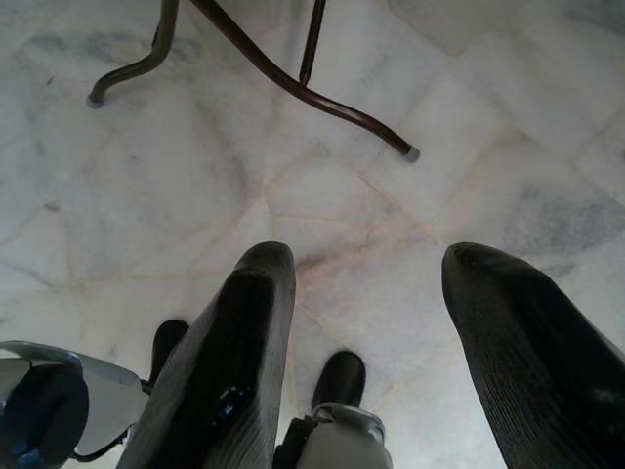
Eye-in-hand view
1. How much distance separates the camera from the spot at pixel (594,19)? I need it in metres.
about 0.849 metres
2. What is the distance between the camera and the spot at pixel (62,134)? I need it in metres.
about 0.815 metres
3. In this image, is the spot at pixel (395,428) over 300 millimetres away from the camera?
yes
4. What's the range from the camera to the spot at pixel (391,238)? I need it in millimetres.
about 683 millimetres
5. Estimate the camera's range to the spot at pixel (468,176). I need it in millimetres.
about 700 millimetres
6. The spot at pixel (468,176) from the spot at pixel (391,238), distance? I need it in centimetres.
about 18.0 centimetres
